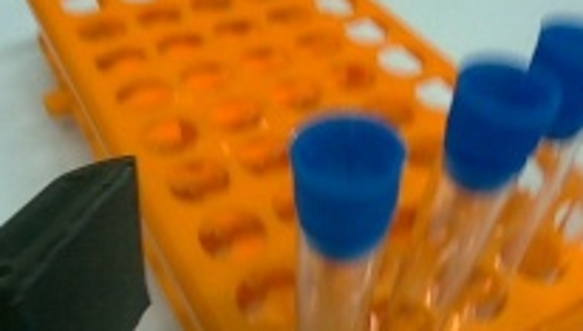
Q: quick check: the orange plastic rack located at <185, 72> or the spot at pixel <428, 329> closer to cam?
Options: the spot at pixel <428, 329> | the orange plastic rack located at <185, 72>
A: the spot at pixel <428, 329>
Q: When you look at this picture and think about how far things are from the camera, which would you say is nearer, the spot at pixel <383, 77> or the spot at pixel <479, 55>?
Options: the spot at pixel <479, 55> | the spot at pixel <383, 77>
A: the spot at pixel <383, 77>
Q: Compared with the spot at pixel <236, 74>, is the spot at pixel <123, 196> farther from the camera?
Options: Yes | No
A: No
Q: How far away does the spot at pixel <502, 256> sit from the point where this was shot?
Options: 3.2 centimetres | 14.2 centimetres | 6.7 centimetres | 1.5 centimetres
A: 14.2 centimetres
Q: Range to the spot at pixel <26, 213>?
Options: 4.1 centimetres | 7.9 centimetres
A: 7.9 centimetres
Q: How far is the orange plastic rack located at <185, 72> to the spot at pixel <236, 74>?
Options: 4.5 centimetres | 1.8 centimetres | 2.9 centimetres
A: 1.8 centimetres
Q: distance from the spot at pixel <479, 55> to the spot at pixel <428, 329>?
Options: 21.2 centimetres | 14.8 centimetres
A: 21.2 centimetres
